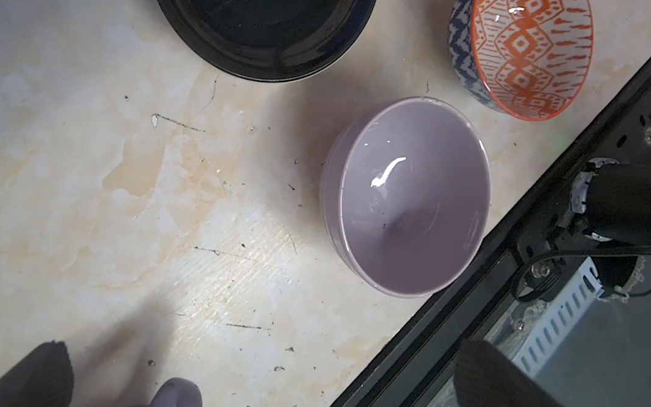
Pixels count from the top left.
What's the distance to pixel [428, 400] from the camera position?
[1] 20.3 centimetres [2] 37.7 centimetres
2
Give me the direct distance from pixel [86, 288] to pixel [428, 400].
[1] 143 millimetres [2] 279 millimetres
2
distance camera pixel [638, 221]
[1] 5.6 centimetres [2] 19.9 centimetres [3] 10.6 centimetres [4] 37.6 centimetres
4
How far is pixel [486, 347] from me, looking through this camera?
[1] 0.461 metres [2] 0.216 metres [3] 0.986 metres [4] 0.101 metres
4
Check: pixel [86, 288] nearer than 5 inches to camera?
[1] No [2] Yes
1
